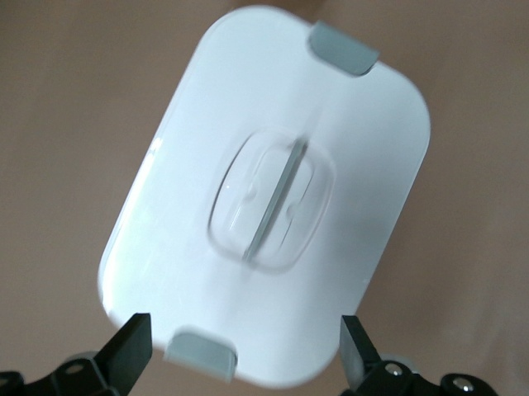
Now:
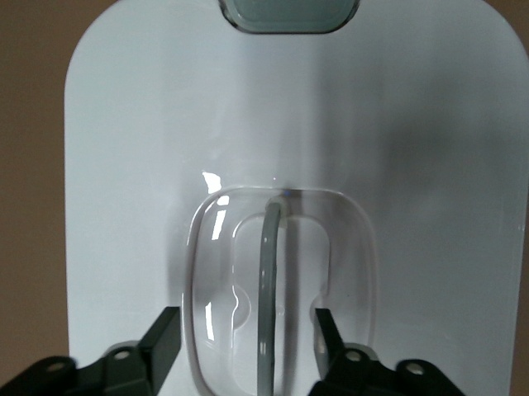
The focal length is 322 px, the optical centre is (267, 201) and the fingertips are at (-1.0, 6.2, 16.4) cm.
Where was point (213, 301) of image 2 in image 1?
[236, 183]
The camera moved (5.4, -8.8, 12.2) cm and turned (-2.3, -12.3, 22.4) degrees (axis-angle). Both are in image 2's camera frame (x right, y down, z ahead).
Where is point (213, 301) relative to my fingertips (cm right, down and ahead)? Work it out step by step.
In image 1: (236, 183)
Lens distortion: small
Corrected for the turn = (236, 183) rotated by (2.3, 12.3, -22.4) degrees = (297, 170)
Parallax in y = 170 - 301 = -131 px
Pixels from centre = 170 - 201 = -31 px
Depth = (focal length * move down - pixels from centre * move ahead) / parallax = (322 * (-8.8) - (-31) * 12.2) / (-131) = (-2833.6 - (-378.2)) / (-131) = -2455.4 / (-131) = 18.7 cm
Right of the camera = (x - centre x) * depth / focal length = (213 - 267) * 18.7 / 322 = -3.1 cm
Down from the camera = (y - centre y) * depth / focal length = (301 - 201) * 18.7 / 322 = 5.8 cm
Offset = (right, down, depth) - fingertips = (-3.1, 5.8, 18.7) - (-1.0, 6.2, 16.4) = (-2.1, -0.4, 2.3) cm
Between the fingers? no
